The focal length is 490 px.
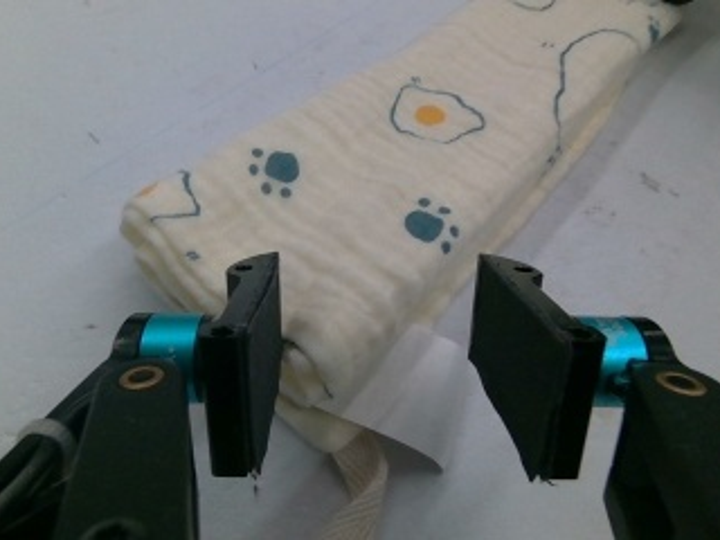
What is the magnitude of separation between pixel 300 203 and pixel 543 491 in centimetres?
9.7

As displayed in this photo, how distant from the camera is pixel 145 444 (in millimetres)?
54

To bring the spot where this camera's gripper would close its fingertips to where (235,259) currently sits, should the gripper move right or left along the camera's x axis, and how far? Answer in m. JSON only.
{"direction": "left", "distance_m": 0.032}

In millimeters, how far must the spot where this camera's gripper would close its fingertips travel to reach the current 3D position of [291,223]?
30

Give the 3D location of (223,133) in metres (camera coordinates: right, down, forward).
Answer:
(-0.047, -0.046, 0.164)

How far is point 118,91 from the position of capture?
164 millimetres

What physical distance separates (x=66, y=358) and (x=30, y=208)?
0.162ft

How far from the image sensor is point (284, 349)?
10.3 centimetres

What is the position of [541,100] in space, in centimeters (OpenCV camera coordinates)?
(5.9, -5.6, 16.4)

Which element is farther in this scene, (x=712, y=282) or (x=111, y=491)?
(x=712, y=282)

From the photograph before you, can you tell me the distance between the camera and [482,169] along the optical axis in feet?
0.47

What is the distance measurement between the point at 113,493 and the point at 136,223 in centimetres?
8.2

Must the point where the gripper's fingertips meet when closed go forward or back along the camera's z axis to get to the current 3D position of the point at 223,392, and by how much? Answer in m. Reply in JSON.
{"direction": "back", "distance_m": 0.042}

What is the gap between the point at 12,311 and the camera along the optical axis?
4.74 inches

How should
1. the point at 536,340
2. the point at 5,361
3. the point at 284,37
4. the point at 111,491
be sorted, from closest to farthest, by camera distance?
the point at 111,491 < the point at 536,340 < the point at 5,361 < the point at 284,37

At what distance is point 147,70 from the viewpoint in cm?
17.2

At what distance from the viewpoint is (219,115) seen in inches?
6.59

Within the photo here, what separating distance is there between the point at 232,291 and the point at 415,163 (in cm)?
7.3

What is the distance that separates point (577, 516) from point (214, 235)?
0.377ft

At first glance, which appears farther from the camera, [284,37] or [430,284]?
[284,37]

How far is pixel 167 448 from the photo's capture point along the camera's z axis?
5.4cm

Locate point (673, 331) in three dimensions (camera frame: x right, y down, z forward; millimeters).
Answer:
(99, 20, 160)

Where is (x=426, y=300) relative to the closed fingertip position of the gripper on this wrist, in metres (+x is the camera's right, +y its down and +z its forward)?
(0.015, 0.001, 0.020)

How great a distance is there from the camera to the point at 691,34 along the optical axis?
0.843 feet

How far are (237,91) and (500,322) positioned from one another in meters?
0.13

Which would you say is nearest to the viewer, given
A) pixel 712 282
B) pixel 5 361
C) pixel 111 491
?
pixel 111 491
